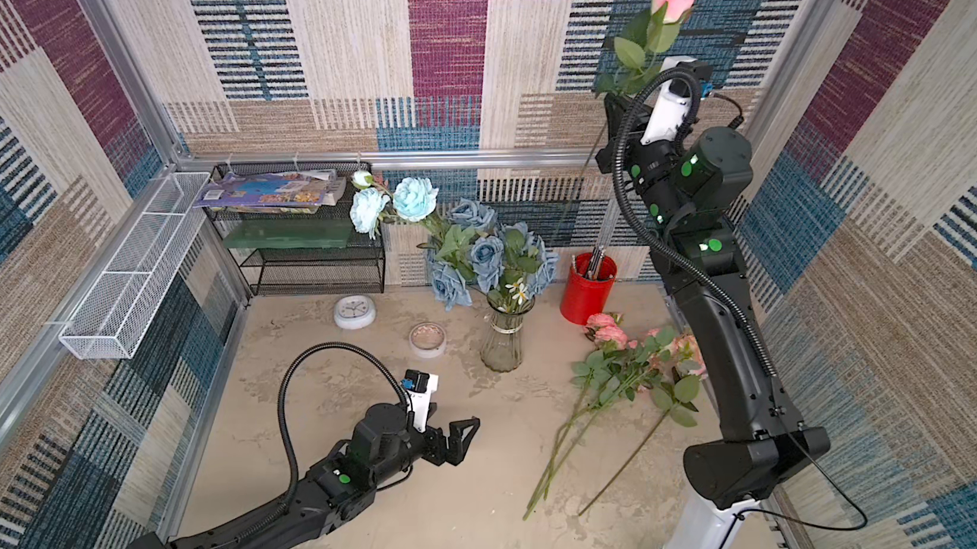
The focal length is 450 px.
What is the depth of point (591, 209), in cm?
109.5
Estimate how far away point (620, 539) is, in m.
0.830
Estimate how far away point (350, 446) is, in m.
0.617
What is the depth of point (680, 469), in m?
0.907
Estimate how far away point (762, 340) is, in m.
0.485
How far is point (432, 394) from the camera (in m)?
0.704
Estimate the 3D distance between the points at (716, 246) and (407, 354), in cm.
72.2
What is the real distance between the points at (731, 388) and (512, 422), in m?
0.536
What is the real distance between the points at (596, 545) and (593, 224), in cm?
73.4
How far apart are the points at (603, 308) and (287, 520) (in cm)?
89.0
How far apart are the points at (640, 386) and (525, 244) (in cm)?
43.6
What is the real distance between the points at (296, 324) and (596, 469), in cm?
78.9
